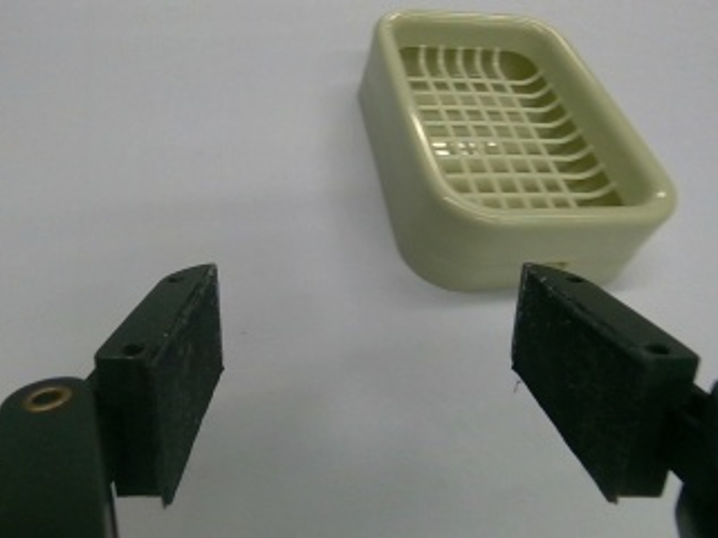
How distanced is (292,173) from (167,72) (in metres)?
0.08

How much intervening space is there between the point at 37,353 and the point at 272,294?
0.07m

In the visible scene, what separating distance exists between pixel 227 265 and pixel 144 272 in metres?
0.03

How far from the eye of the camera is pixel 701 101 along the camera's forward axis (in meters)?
0.27

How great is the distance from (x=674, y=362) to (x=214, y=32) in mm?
239

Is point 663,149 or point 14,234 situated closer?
point 14,234

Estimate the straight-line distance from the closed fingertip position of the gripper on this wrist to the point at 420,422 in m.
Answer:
0.05

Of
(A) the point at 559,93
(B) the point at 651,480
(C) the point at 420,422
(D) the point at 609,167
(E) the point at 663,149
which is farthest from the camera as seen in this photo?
(E) the point at 663,149

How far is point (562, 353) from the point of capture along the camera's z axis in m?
0.09

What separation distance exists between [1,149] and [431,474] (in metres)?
0.19

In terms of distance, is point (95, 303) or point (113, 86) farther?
point (113, 86)

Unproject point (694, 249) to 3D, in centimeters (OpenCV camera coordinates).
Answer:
(12.9, -0.7, 19.9)

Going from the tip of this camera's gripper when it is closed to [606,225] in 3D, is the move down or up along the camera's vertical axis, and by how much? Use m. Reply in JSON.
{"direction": "up", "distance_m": 0.021}

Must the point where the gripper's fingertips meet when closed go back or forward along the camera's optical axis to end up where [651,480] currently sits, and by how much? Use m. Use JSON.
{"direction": "back", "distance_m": 0.038}

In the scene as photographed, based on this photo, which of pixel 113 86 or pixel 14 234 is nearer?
pixel 14 234

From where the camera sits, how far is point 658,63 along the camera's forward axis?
0.28 meters

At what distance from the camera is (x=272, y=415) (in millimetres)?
133

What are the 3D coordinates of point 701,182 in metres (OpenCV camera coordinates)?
(0.149, -0.038, 0.225)

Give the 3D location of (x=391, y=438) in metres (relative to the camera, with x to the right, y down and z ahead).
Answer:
(0.009, 0.046, 0.135)

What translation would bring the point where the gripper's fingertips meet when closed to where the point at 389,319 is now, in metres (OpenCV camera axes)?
(0.010, 0.009, 0.043)

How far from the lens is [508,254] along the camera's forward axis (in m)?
0.16

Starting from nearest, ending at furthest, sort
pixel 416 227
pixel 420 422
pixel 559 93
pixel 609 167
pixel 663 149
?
pixel 420 422
pixel 416 227
pixel 609 167
pixel 559 93
pixel 663 149

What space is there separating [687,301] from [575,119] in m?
0.08

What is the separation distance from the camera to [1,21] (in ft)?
0.70

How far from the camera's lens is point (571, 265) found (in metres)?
0.17

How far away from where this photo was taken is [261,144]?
194 mm

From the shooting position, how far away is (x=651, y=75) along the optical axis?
0.900 feet
